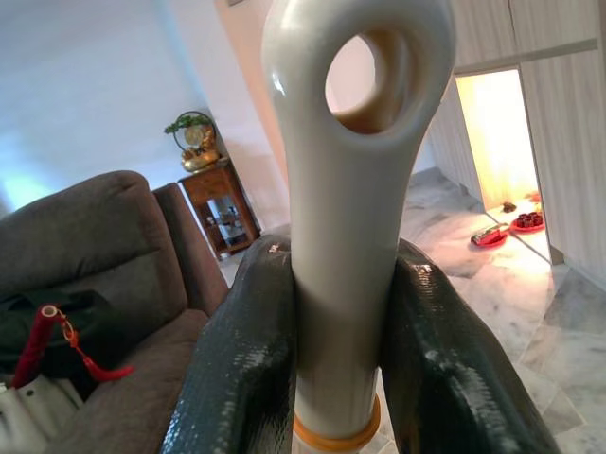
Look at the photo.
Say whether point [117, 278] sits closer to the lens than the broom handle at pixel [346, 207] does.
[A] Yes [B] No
B
